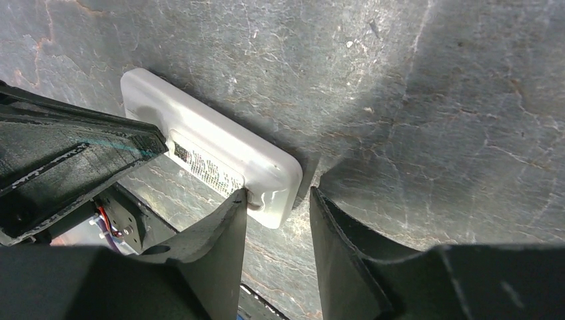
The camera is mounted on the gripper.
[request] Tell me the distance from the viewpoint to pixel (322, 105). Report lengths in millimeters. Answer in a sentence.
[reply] Relative to the camera, pixel (322, 105) sits at a depth of 126 millimeters.
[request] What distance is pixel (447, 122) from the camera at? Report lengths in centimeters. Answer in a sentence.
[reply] Pixel (447, 122) has a depth from the camera of 10 centimeters.
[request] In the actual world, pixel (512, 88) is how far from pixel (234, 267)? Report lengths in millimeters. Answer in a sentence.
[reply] The real-world distance between pixel (512, 88) and pixel (234, 267) is approximately 107 millimeters.
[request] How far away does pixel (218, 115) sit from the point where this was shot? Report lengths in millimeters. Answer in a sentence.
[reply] Pixel (218, 115) appears at a camera distance of 157 millimeters.
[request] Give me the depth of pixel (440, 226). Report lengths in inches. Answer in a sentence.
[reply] The range from the camera to pixel (440, 226) is 5 inches.
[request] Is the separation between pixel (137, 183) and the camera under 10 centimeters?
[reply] no
